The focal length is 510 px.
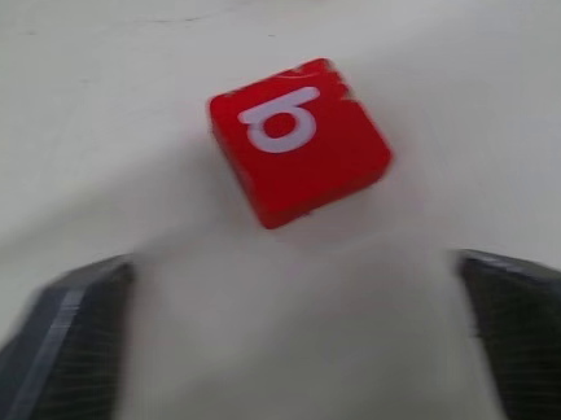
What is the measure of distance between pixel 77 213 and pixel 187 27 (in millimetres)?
54

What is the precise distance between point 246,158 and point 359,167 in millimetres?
23

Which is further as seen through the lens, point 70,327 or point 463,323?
point 463,323

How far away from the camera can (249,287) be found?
0.338 ft

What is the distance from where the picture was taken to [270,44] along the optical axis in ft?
0.415

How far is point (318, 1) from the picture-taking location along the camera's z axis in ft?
0.439

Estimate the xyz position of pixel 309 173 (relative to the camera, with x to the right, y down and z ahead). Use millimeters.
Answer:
(6, -7, 104)

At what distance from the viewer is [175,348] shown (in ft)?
0.314

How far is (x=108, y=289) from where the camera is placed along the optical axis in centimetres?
8.2

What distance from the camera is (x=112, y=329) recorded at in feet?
0.270

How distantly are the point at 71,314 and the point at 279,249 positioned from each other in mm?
48

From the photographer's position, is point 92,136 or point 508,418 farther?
point 92,136

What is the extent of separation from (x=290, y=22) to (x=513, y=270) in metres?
0.080

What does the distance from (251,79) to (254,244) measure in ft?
0.133

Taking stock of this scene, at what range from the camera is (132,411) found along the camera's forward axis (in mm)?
88

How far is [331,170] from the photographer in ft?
0.343

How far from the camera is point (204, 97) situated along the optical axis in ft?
0.393

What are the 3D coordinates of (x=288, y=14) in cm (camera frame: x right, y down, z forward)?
(0.2, -4.9, 13.1)

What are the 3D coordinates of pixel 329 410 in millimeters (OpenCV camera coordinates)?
(9, 36, 90)

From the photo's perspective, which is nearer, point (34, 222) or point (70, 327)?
point (70, 327)

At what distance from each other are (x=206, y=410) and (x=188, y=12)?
9.4 centimetres
